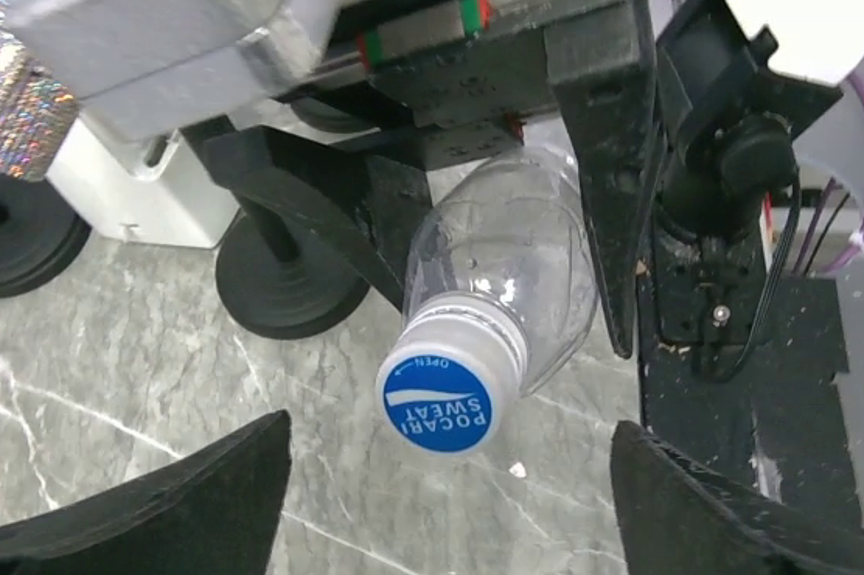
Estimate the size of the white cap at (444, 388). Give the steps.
Physical size: about 3.7 cm
Endpoints: (412, 441), (497, 307)
Apparent size = sqrt((497 - 412)^2 + (441 - 307)^2) = 159 px
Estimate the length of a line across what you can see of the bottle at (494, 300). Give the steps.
Physical size: about 5.5 cm
Endpoints: (407, 278), (590, 325)
Apparent size = sqrt((590 - 407)^2 + (325 - 278)^2) = 189 px
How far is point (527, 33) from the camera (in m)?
0.12
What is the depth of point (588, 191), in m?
0.16
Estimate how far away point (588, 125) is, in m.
0.14
